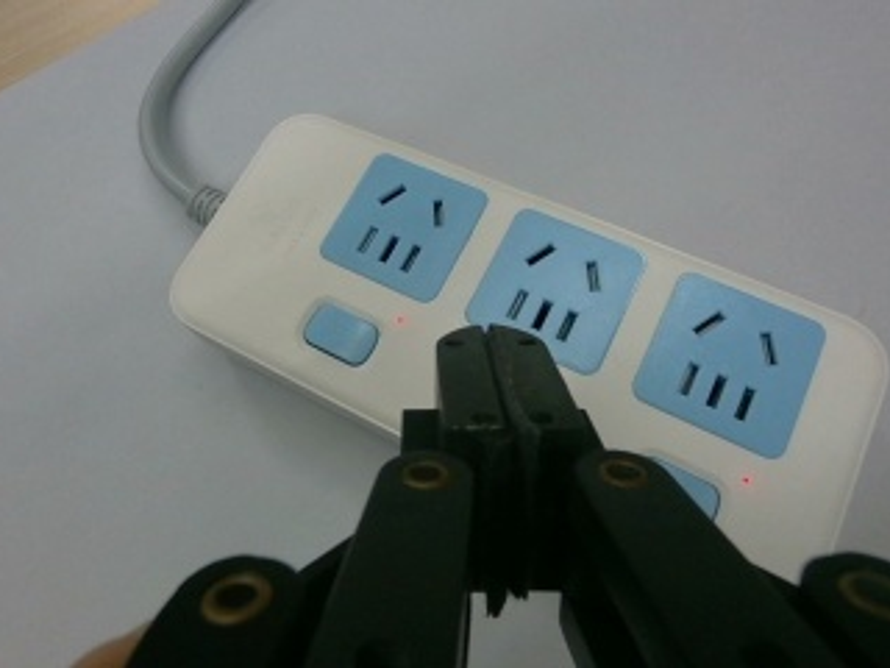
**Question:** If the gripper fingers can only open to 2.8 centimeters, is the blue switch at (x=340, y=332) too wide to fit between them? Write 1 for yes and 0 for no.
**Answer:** 0

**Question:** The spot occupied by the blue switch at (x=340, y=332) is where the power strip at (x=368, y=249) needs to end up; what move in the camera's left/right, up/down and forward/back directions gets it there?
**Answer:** left: 0.6 centimeters, down: 2.1 centimeters, back: 0.6 centimeters

